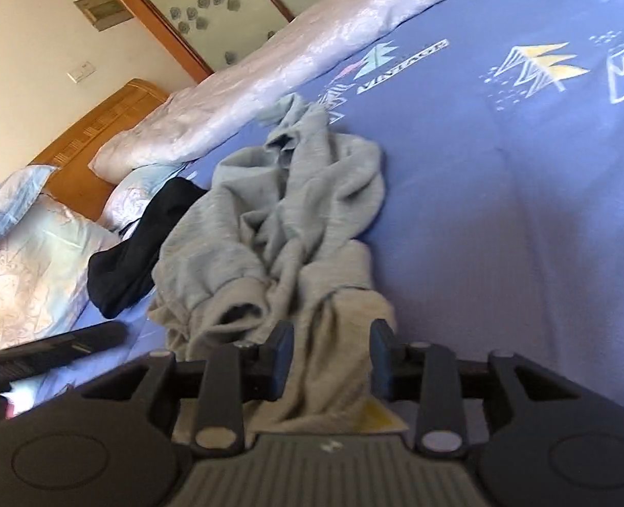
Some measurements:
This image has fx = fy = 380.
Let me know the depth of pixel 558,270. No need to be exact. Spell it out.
Seven inches.
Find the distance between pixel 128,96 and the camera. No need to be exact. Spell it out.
Sixty-six inches.
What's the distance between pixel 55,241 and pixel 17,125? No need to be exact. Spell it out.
Thirty-two inches.
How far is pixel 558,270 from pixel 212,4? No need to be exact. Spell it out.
One hundred one inches.
